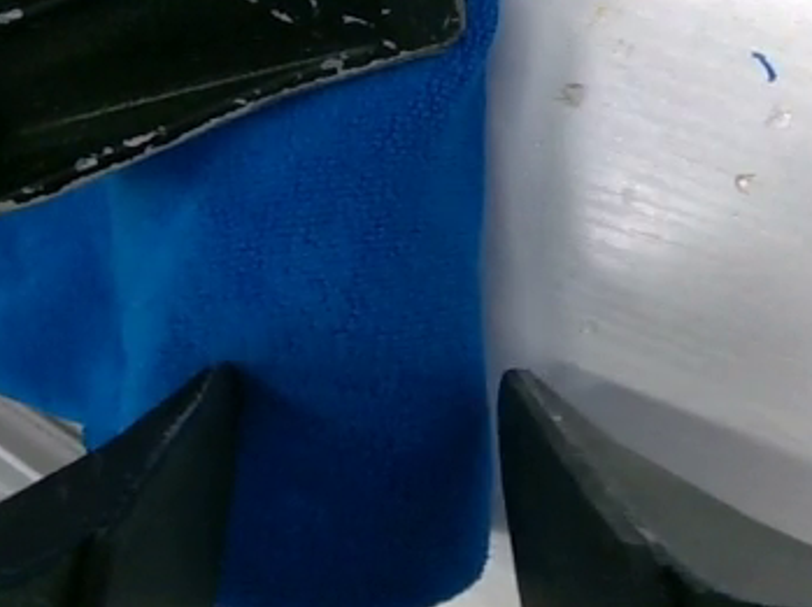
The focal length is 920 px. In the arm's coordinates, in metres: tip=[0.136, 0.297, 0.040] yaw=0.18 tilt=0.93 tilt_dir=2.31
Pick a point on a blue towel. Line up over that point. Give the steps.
Blue towel: at (296, 245)
Going straight down, the gripper lands at: (366, 392)
Error right in the image: about -0.008 m
Error up in the image: about 0.024 m
Image right, in the arm's axes = (cos(yaw), sin(yaw)) = (cos(0.18), sin(0.18)) = (0.984, 0.179)
Image up, in the arm's axes = (-sin(yaw), cos(yaw)) = (-0.179, 0.984)
Move = error right * image right + error up * image up = -0.008 * (0.984, 0.179) + 0.024 * (-0.179, 0.984) = (-0.012, 0.022) m
Goal = tip + move = (0.136, 0.297) + (-0.012, 0.022) = (0.124, 0.319) m
Length of the move = sqrt((-0.012)^2 + 0.022^2) = 0.025 m
Lined up before the move (within 0.02 m)? 0.025 >= 0.02, so no
